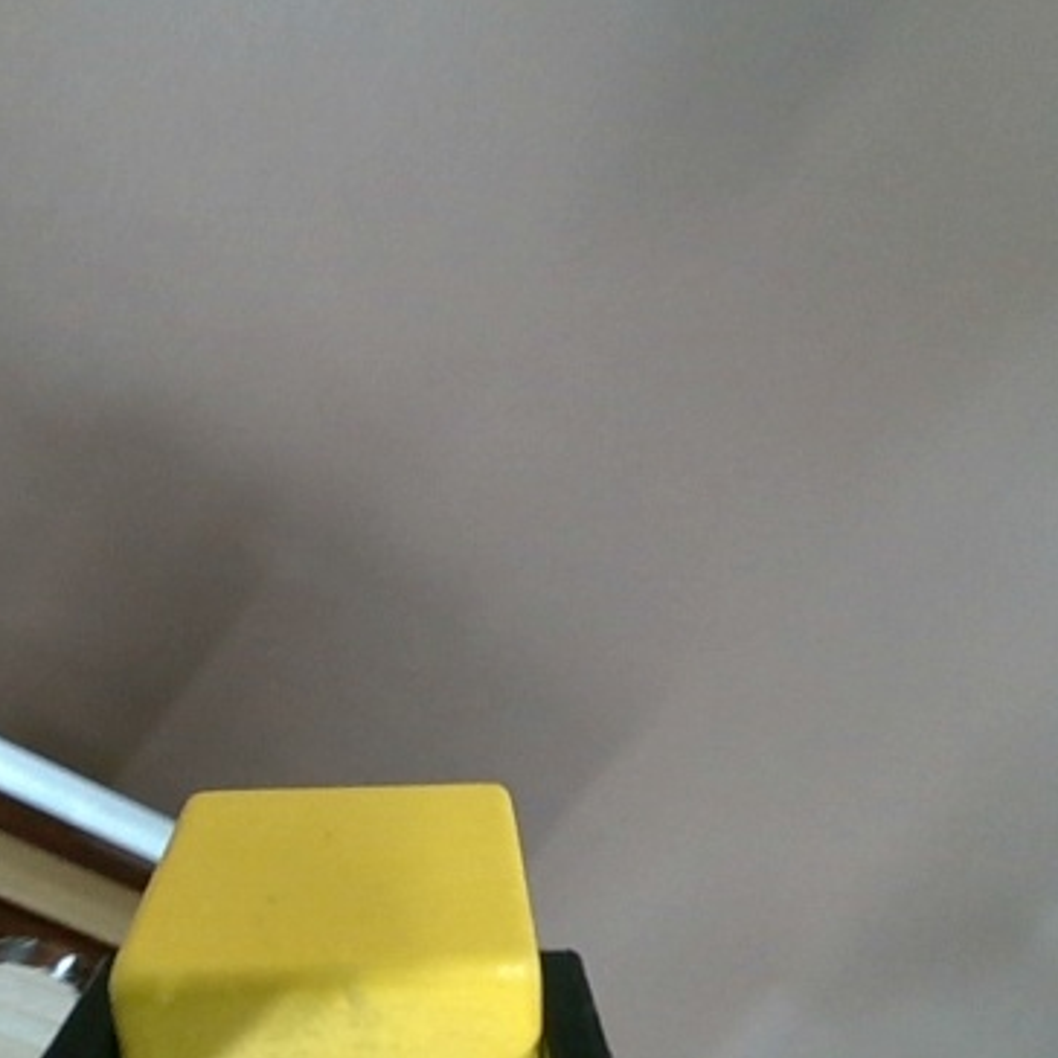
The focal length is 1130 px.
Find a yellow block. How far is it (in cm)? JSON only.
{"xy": [326, 983], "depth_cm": 12.2}
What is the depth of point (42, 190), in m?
0.38
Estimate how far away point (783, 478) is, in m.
0.46
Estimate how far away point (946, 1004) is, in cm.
58.8
